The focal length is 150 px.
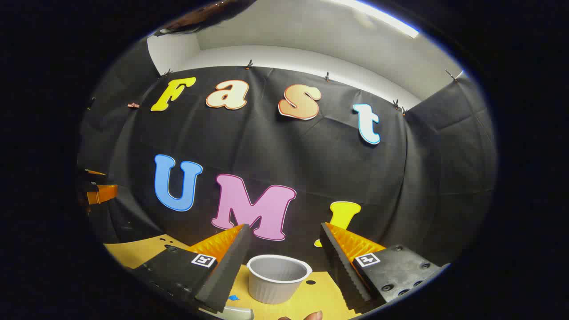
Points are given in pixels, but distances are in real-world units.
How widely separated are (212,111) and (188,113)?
6.22 inches

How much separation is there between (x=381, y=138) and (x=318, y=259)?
0.819 metres

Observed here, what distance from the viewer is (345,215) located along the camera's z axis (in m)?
0.581

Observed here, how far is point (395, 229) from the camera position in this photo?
57.0 cm

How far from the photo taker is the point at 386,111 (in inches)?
26.41

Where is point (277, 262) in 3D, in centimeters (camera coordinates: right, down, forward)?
(-3.2, 47.3, 46.2)

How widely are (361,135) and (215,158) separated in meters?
0.707

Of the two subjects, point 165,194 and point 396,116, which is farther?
point 396,116

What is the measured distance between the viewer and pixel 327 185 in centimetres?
59.2

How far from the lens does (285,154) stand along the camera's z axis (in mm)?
601

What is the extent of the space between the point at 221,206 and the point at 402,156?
1.030 metres

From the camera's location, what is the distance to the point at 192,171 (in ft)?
1.867

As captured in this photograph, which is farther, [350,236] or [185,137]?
[185,137]

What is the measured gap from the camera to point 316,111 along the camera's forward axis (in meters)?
0.629

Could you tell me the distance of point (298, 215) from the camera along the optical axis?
0.583 metres

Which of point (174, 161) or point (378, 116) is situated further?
point (378, 116)

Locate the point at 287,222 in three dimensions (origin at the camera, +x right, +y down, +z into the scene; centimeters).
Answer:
(1.0, 29.6, 58.1)
